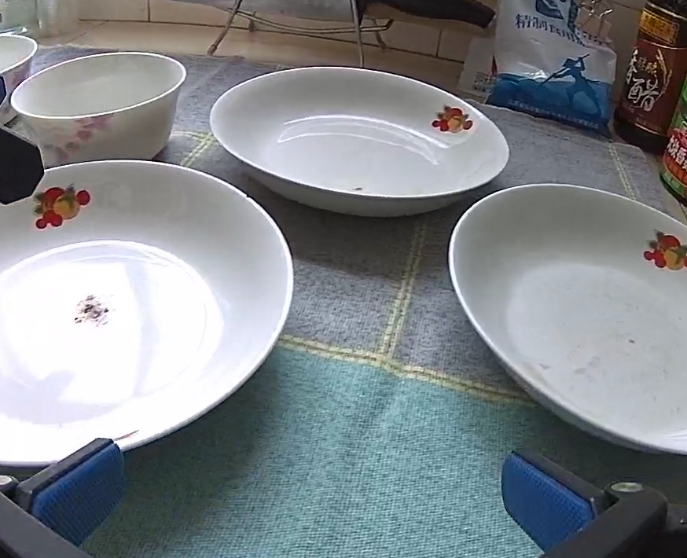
The estimated depth of the spot at pixel (550,330) from the camera is 26.6 centimeters.
Of the spot at pixel (284,292) and the spot at pixel (207,104), the more remote from the camera is the spot at pixel (207,104).
The photo places the spot at pixel (430,167) at a depth of 37.7 centimeters.
A straight line from the spot at pixel (354,122) to the spot at pixel (548,251) would be 17.4 centimeters long.
Seen from the camera, the spot at pixel (354,122) lies at a depth of 41.0 centimeters.
The spot at pixel (493,42) is at a depth of 49.3 centimeters.
